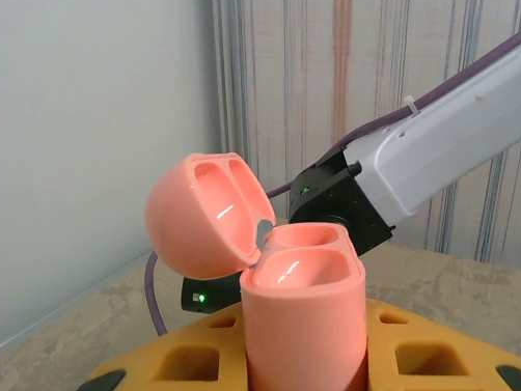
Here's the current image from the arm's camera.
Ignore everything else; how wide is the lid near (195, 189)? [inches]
I'd say 0.8 inches.
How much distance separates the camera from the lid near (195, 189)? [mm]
The depth is 65 millimetres.
